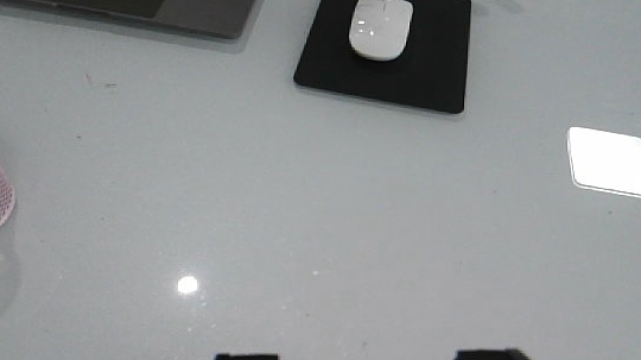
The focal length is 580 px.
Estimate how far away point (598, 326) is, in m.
0.425
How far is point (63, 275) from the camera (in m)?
0.405
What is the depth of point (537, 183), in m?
0.507
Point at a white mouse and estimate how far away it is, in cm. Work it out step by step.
Pixel: (380, 23)
Endpoints: (352, 21), (408, 33)
Size in pixels = √((408 - 352)² + (33 - 21)²) = 57 px
Actual size ≈ 5.7 cm
Depth = focal length × actual size / size in pixels = 580 × 5.7 / 57 = 58.0 cm
